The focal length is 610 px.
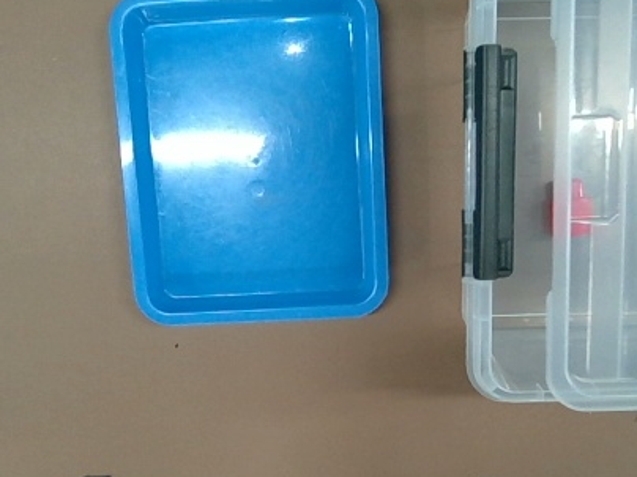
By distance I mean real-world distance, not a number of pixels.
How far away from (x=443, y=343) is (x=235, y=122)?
0.324 meters

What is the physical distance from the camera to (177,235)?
2.157 feet

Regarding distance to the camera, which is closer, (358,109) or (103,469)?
(358,109)

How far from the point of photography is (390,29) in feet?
2.080

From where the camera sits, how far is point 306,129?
645mm

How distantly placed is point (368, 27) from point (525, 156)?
208 mm

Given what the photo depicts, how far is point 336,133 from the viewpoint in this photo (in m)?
0.644

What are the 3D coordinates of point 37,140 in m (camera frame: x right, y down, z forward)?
(-0.295, -0.102, 0.656)

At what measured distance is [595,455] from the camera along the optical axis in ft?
2.173

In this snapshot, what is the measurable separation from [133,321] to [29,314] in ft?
0.379

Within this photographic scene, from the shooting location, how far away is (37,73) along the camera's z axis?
650mm

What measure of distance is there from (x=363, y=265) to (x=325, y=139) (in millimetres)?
137

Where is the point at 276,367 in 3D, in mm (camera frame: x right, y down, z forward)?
(-46, 143, 667)

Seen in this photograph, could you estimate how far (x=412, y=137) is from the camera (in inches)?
25.27

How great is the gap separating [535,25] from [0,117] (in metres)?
0.559

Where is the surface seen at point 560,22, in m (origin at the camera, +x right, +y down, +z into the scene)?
(0.181, -0.161, 0.462)

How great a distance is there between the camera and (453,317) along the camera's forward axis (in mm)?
656

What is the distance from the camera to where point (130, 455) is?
68.1cm

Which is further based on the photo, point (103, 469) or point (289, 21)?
point (103, 469)

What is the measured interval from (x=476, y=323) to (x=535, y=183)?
0.722 ft
